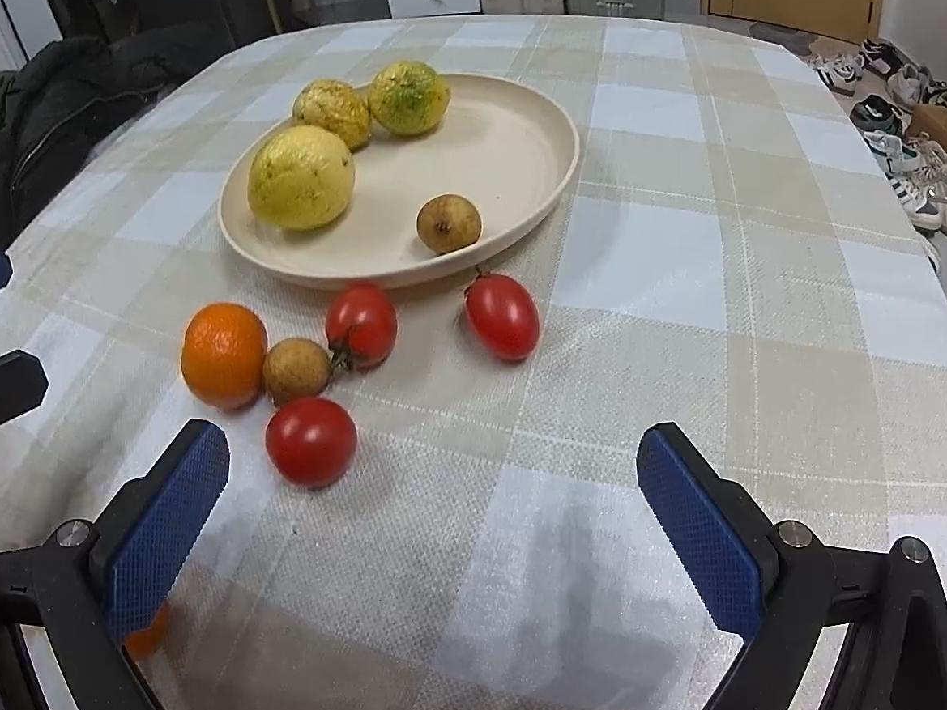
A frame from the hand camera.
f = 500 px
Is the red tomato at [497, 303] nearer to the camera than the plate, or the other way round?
red tomato
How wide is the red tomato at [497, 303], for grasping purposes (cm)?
2.4
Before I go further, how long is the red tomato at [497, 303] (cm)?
3.4
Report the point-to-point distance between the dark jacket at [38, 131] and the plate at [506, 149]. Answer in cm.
74.7
